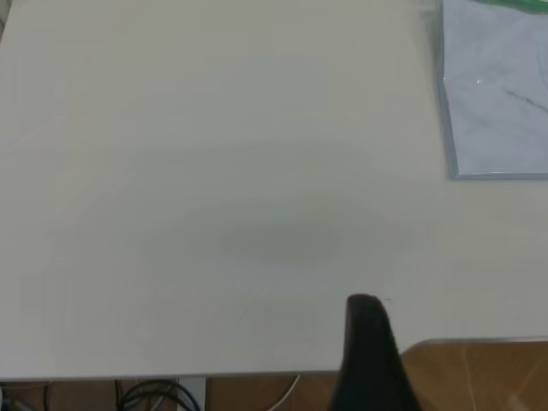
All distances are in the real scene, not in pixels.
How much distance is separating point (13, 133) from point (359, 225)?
36.5 cm

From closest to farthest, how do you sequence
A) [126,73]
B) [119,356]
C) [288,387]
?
[119,356]
[126,73]
[288,387]

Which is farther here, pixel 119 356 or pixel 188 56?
pixel 188 56

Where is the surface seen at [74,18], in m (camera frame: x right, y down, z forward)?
(-0.237, -0.224, 0.612)

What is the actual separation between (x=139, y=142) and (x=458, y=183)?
12.78 inches

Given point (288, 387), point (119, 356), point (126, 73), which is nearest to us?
point (119, 356)

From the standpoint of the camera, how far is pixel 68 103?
0.56 meters

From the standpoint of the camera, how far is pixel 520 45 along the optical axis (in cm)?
59.3

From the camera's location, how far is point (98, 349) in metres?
0.45

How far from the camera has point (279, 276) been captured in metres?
0.48

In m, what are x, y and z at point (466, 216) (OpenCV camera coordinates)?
(0.180, 0.004, 0.509)

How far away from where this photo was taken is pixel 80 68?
0.58 metres

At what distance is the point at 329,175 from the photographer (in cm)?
52.7

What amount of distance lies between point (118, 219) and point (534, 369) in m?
1.15

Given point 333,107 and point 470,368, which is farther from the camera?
point 470,368

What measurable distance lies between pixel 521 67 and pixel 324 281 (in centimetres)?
33.1

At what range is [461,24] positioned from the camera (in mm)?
607

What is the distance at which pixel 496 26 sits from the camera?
0.60 meters

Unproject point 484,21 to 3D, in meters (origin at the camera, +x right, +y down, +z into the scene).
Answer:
(0.234, -0.218, 0.608)

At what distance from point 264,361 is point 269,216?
5.40 inches

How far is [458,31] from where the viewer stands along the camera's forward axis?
602 millimetres

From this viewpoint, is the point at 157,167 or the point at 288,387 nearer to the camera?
the point at 157,167
